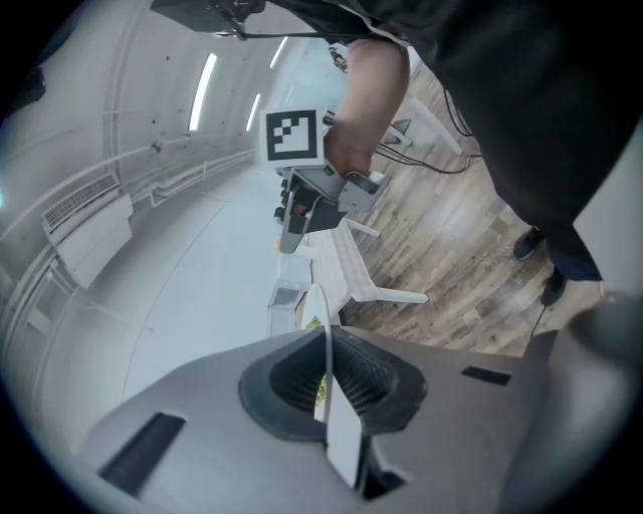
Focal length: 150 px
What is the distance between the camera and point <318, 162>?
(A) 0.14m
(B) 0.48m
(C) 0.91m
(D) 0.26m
A

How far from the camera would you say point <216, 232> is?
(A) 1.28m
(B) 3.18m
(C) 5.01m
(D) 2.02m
D

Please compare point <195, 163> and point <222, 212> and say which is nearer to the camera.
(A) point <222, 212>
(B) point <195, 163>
A

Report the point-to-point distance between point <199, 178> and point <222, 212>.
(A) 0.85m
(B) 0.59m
A

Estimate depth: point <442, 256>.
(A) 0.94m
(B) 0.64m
A

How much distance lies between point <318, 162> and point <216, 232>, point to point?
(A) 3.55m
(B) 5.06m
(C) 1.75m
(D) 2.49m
D

